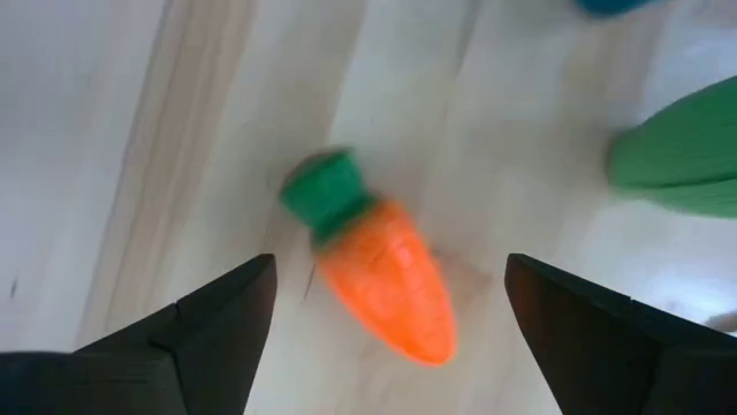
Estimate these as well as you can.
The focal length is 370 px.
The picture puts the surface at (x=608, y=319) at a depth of 70 mm.
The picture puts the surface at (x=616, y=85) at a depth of 173 mm.
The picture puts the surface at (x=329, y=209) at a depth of 135 mm.
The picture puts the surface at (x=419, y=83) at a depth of 162 mm.
